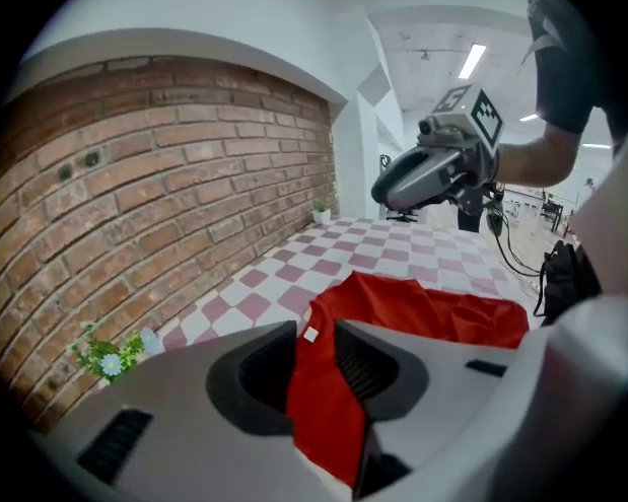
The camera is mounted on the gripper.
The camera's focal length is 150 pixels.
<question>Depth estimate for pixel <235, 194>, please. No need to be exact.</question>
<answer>44 centimetres</answer>
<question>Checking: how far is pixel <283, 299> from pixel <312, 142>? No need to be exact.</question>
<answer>76 centimetres</answer>
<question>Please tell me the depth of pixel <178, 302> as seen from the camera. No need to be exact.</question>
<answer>33 centimetres</answer>
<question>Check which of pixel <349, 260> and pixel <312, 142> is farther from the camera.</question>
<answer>pixel <312, 142></answer>
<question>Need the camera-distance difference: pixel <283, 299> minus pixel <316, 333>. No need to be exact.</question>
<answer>10 centimetres</answer>
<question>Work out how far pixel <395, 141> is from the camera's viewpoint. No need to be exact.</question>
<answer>237 centimetres</answer>
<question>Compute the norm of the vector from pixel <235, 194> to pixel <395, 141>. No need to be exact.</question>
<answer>330 centimetres</answer>
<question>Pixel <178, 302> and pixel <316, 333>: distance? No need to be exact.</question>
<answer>38 centimetres</answer>
